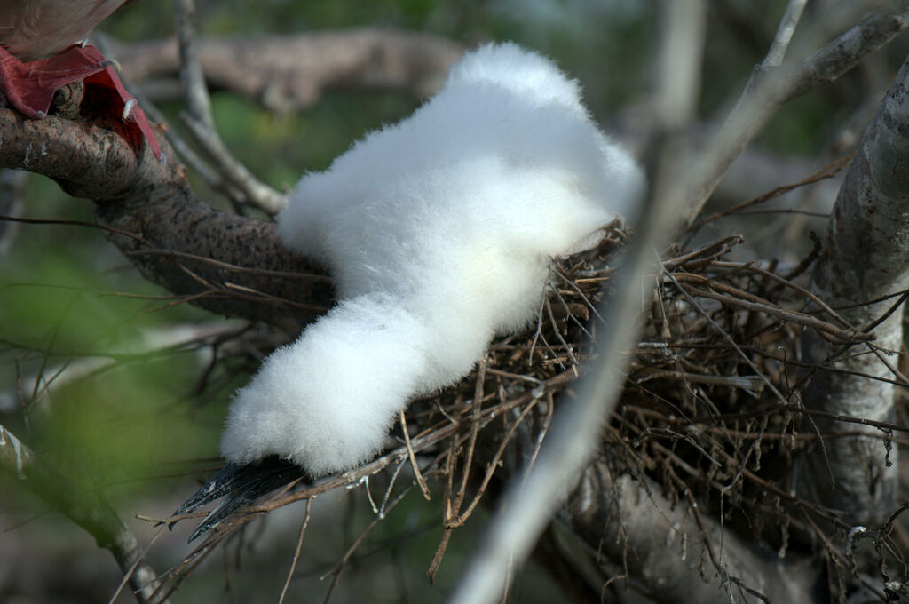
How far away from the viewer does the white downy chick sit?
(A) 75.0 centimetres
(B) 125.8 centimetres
A

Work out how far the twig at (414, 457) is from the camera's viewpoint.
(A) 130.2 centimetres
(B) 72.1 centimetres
B

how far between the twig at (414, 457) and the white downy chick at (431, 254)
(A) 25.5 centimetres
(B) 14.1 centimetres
B

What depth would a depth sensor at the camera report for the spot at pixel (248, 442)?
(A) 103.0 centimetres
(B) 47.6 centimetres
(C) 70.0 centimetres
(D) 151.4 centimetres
C

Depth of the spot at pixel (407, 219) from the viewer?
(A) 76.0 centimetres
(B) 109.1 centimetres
A

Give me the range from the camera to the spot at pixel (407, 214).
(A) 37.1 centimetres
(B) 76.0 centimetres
B

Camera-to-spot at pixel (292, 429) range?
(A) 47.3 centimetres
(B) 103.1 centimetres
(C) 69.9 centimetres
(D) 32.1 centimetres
C

